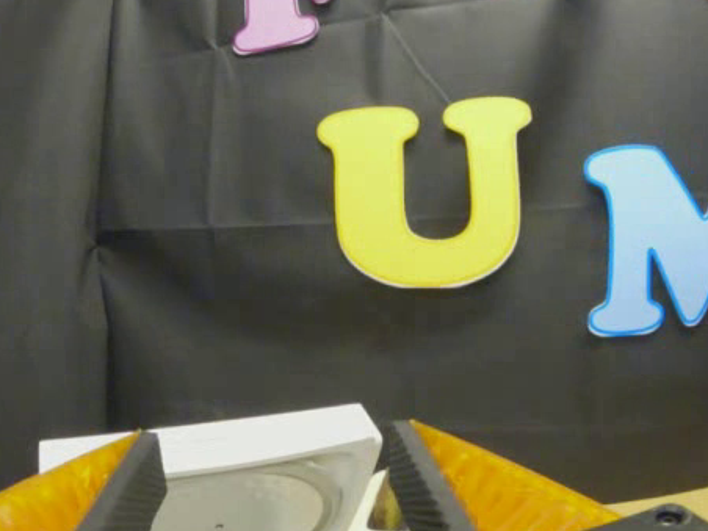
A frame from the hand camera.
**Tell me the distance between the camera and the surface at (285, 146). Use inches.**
35.0

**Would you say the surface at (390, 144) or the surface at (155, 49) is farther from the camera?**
surface at (155, 49)

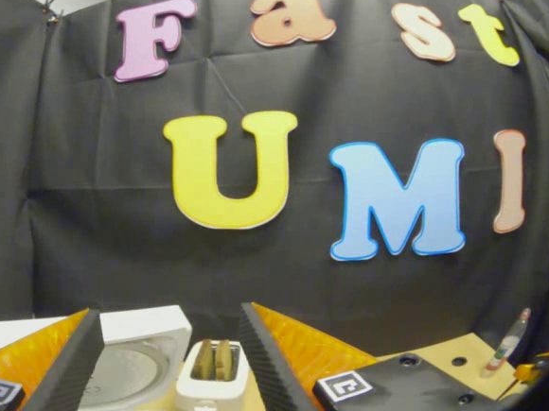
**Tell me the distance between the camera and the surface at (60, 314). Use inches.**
31.3

